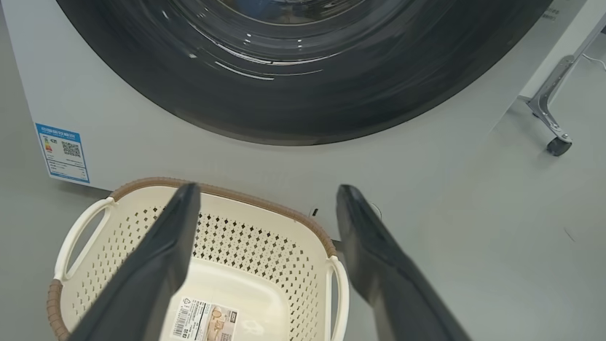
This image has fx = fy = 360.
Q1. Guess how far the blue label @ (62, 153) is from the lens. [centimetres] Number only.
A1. 49.4

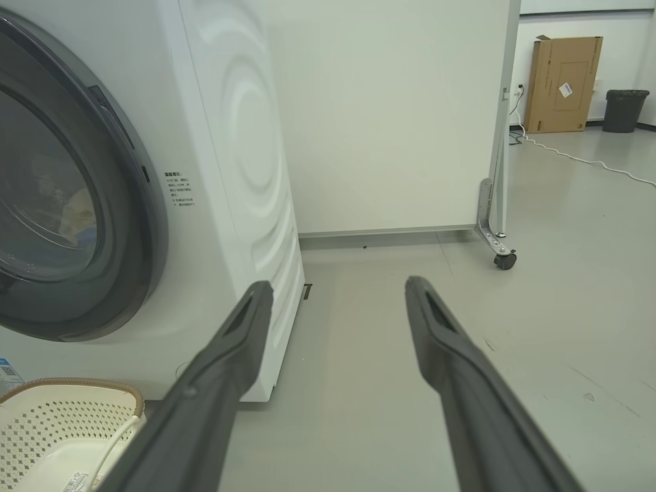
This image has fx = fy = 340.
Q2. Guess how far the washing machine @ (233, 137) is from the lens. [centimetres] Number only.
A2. 50.4

